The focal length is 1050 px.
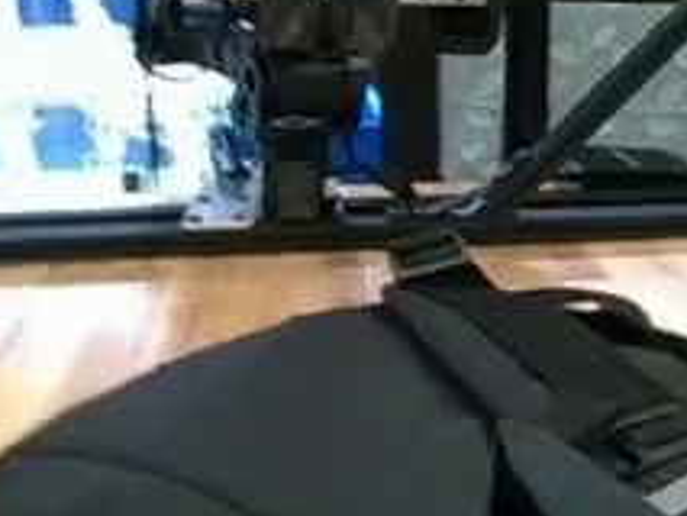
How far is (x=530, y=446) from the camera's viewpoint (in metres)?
0.095

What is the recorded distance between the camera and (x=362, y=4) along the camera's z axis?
1.793 ft

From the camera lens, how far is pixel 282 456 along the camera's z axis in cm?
32.4

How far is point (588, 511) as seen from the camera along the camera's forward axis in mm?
80

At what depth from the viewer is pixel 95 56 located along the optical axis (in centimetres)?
315.1

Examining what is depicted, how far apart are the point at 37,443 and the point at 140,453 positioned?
0.177ft

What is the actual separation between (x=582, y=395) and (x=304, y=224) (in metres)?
0.407

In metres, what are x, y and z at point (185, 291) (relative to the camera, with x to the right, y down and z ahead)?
(-0.095, 0.021, 0.643)

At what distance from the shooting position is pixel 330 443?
0.330 metres

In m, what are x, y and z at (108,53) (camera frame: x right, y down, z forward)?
(-0.692, -0.604, 3.147)

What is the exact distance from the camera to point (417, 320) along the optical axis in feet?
1.299

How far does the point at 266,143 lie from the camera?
73.2cm

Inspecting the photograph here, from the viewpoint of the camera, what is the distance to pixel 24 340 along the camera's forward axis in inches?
23.19

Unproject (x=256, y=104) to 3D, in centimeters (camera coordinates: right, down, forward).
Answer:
(-5.8, -10.4, 72.1)
